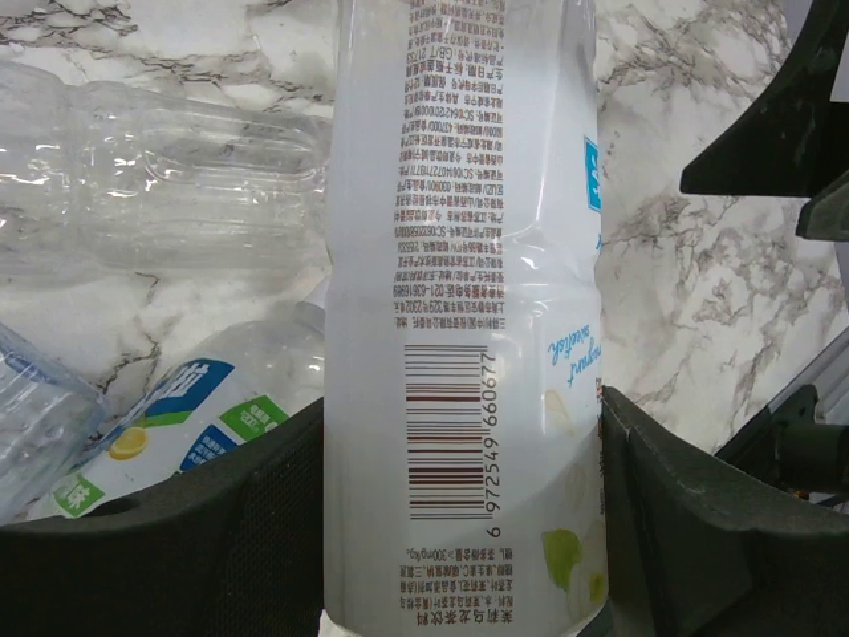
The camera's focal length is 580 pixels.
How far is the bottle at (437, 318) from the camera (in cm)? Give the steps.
Physical size ≈ 5.3 cm
Endpoints: (328, 318), (600, 318)
Size in pixels = 600 - 328 = 272 px
Depth = focal length * physical size / size in pixels = 580 * 5.3 / 272 = 11.3 cm
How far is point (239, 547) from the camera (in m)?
0.08
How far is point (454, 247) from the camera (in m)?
0.10
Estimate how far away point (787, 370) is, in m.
0.58
